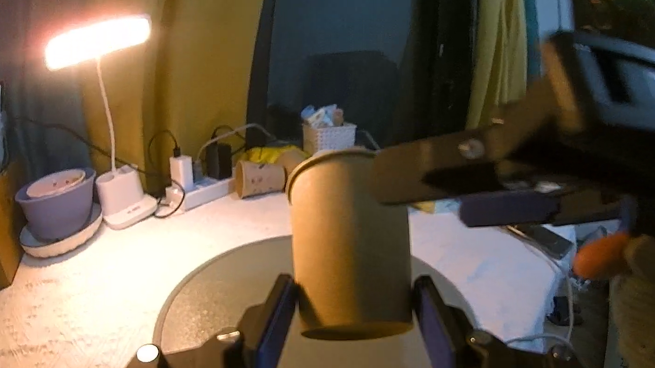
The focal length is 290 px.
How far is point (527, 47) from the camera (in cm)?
92.1
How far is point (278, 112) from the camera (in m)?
0.711
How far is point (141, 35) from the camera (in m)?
0.245
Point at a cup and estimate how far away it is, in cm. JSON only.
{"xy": [349, 236], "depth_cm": 11.5}
